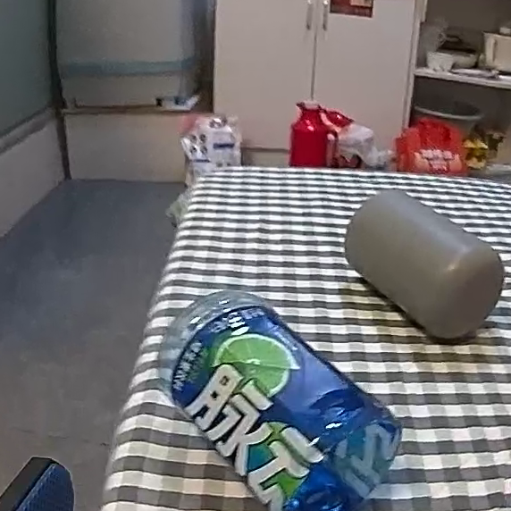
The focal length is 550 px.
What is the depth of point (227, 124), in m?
1.83
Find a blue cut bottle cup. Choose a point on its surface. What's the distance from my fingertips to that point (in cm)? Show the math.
Where the fingertips would meet: at (296, 452), depth: about 13.1 cm
Blue cut bottle cup: at (286, 413), depth: about 21.1 cm
Forward = object depth - fingertip depth = 21.1 - 13.1 = 8.0 cm
Right of the fingertips: about -0.4 cm
Down from the fingertips: about 0.6 cm
Straight-line distance = sqrt(forward^2 + right^2 + down^2) = sqrt(8.0^2 + (-0.4)^2 + 0.6^2) = 8.0 cm
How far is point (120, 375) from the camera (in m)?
1.08
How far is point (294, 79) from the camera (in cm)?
184.2
